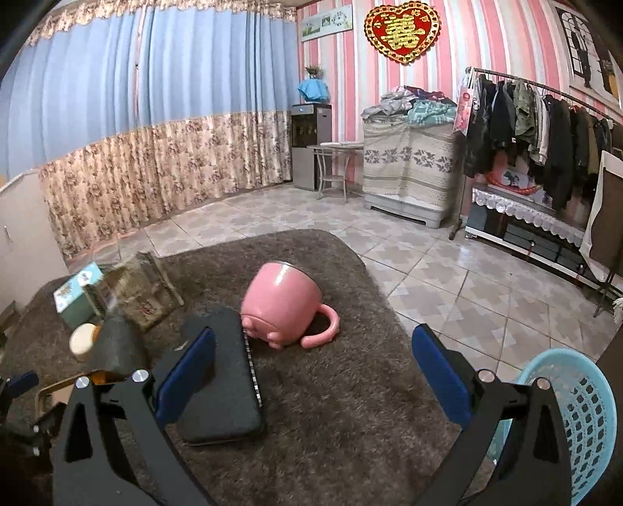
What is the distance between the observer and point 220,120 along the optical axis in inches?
82.53

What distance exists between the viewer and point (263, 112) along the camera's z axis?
2.354 m

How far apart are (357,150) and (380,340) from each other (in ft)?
7.709

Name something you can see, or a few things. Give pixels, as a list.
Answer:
- blue basket [583, 420]

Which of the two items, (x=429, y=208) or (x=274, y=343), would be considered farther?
(x=429, y=208)

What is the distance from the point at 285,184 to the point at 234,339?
295.2 centimetres

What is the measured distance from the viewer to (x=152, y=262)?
0.274 metres

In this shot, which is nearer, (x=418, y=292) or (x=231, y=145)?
(x=418, y=292)

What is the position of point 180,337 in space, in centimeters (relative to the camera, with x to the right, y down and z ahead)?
(-16.0, 9.9, 24.7)

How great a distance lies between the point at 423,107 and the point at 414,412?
194.6 cm

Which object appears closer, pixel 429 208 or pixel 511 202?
pixel 511 202

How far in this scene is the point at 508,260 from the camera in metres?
1.323

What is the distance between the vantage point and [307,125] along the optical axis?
8.009ft

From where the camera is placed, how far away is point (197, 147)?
6.772 feet

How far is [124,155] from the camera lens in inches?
59.64

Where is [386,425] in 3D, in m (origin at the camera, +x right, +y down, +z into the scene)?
(0.064, 0.147, 0.162)

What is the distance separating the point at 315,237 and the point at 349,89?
2544 millimetres

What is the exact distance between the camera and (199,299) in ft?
1.010
